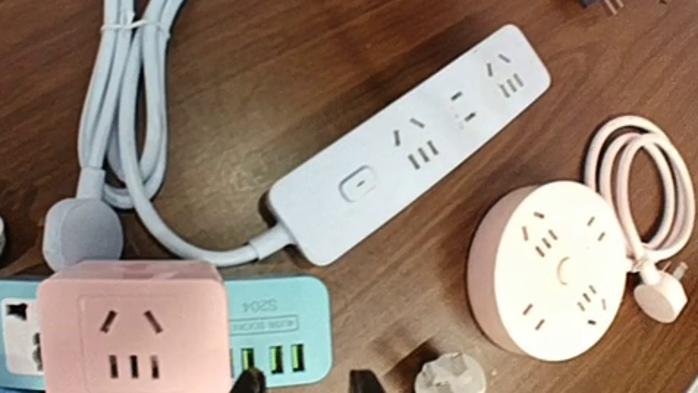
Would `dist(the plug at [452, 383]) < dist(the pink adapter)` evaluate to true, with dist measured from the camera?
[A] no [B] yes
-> [A]
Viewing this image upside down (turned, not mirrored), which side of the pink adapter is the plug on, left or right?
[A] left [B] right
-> [A]
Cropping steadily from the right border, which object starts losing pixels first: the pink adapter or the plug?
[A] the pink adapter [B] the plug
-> [B]
